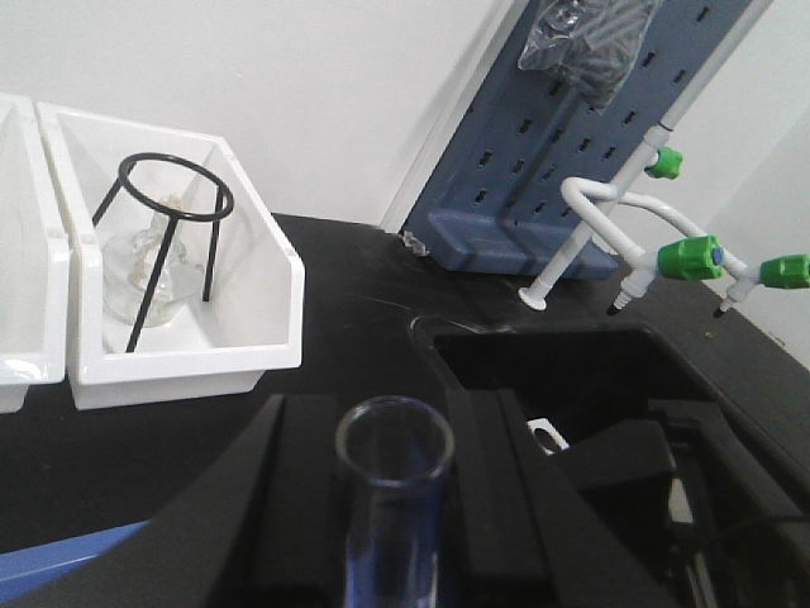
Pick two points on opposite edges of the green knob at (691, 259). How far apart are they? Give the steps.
Physical size ≈ 3.9 cm
Opposite edges: (691, 238), (691, 279)
Size in pixels = 279 − 238 = 41 px
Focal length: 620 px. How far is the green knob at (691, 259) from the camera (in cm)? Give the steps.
Distance from the camera = focal length × physical size / size in pixels = 620 × 3.9 / 41 = 59.0 cm
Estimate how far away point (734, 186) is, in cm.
136.2
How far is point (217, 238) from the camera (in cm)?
50.5
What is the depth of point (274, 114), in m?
0.669
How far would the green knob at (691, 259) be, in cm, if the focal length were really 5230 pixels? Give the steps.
Distance from the camera = focal length × physical size / size in pixels = 5230 × 3.9 / 41 = 497.5 cm
